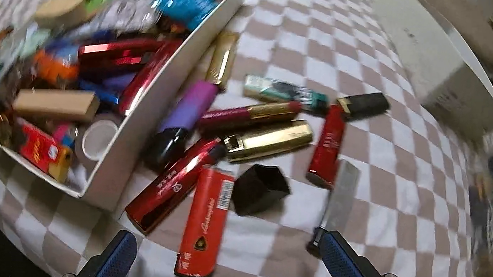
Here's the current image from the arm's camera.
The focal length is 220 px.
| 3D dist the black cap located at (260, 188) to the silver blade-like strip located at (341, 199) | 3 inches |
| 3D distance between the gold lighter located at (270, 140) and the red lighter located at (203, 224) | 3 inches |
| nearer the camera, the red lighter located at (203, 224) or the silver blade-like strip located at (341, 199) | the red lighter |
| the purple vape located at (185, 114) depth estimate | 6 inches |
